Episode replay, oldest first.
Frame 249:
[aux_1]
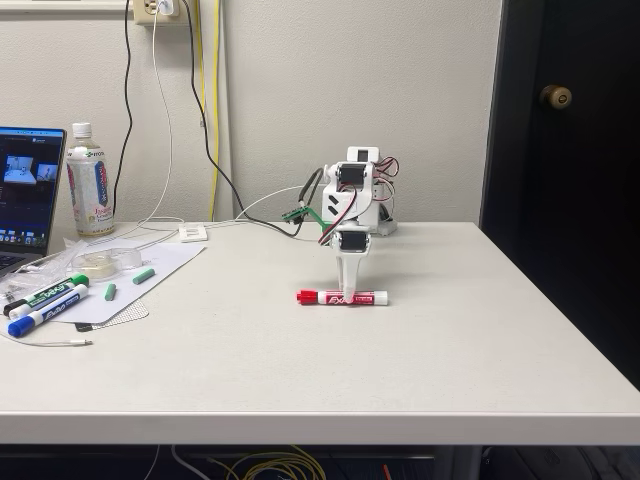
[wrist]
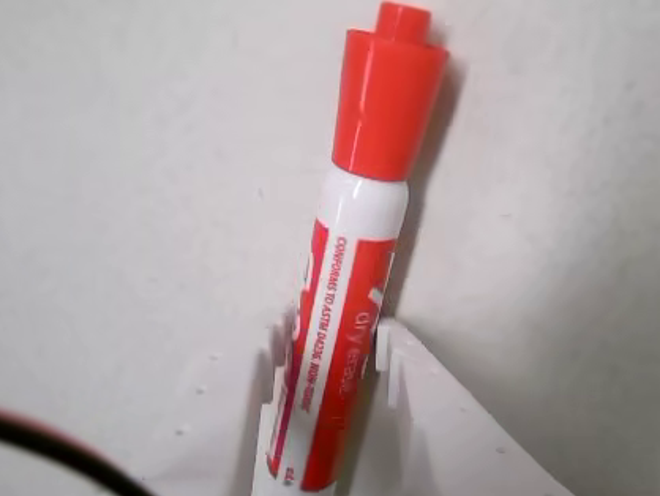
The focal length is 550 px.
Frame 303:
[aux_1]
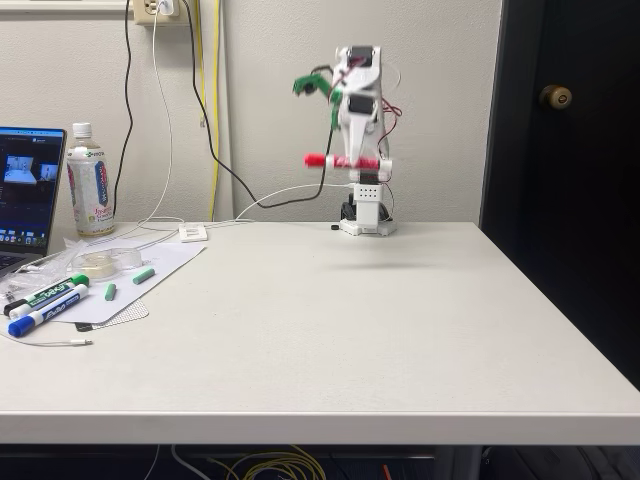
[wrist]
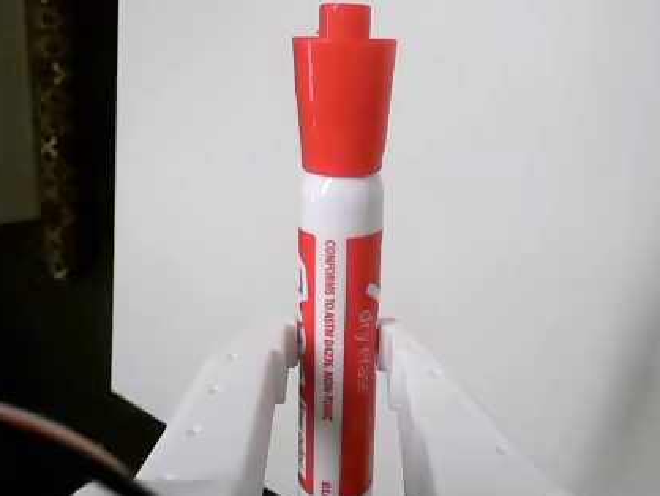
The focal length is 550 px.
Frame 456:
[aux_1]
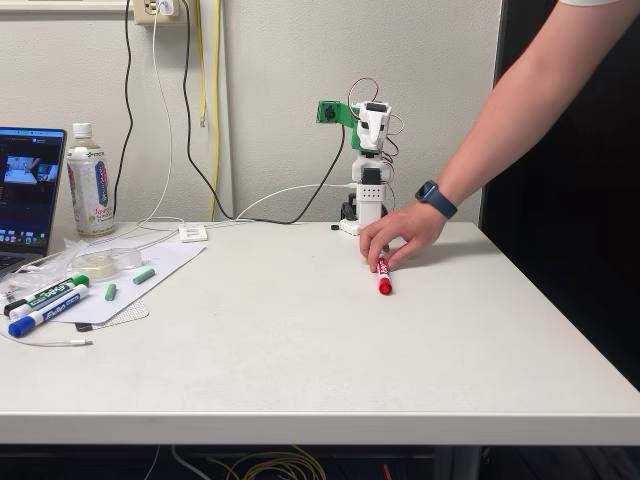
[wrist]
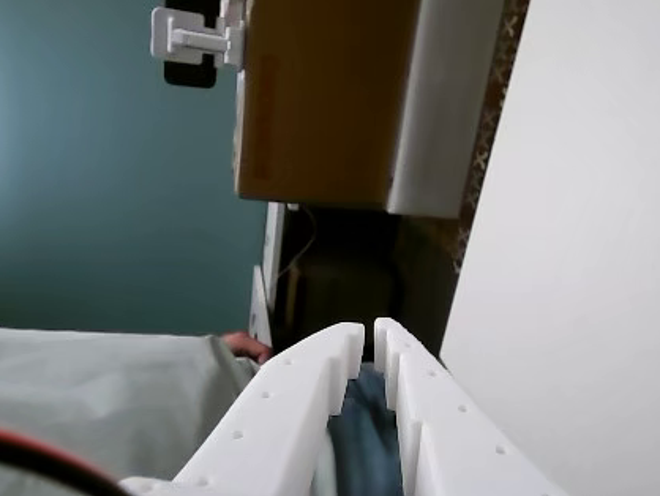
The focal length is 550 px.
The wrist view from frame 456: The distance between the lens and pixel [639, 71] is 309 millimetres.
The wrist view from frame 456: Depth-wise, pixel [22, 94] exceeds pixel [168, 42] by 2487 millimetres.
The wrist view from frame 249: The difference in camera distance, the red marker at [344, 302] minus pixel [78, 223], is -28 millimetres.
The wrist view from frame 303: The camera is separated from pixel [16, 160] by 799 millimetres.
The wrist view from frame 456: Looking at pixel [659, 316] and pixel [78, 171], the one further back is pixel [78, 171].
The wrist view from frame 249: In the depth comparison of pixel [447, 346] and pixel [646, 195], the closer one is pixel [646, 195].
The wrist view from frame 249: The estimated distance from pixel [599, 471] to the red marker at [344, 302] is 75 millimetres.
